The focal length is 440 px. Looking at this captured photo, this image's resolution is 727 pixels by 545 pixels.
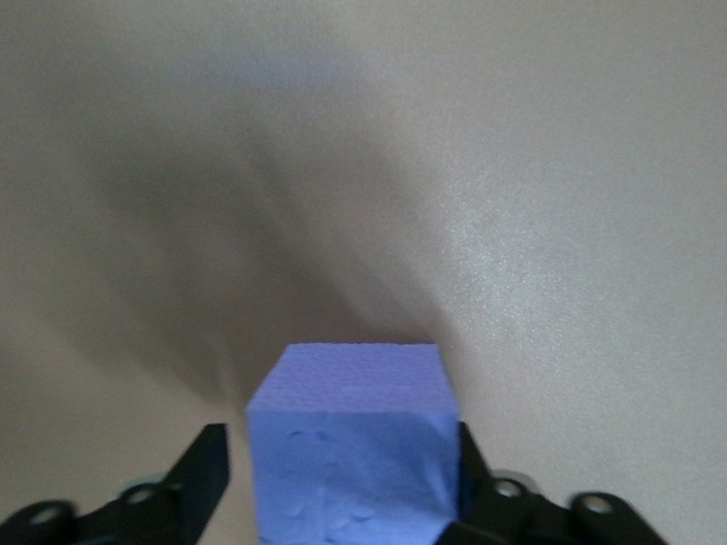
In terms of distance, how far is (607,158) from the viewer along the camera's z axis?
161 millimetres

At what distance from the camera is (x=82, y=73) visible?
0.16m

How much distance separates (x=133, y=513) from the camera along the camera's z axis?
100 millimetres

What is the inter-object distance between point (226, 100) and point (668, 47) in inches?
6.28

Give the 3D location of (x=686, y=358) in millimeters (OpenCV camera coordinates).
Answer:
(127, 33, 173)

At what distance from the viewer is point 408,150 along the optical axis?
0.536ft

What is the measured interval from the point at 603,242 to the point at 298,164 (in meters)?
0.12

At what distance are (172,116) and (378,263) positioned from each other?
0.315 feet

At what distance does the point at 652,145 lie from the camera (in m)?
0.16

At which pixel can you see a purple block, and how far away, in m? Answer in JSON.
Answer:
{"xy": [352, 454], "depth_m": 0.117}

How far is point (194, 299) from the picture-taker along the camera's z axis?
177 millimetres

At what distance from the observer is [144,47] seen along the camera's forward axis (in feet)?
0.53

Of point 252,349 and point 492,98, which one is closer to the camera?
point 492,98

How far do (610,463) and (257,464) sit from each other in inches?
5.84

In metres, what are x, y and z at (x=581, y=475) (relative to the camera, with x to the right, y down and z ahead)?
(0.090, 0.085, 0.183)

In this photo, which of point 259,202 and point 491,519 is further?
point 259,202

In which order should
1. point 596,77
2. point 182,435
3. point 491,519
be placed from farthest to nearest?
point 182,435 > point 596,77 > point 491,519

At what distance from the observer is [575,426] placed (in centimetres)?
18.0
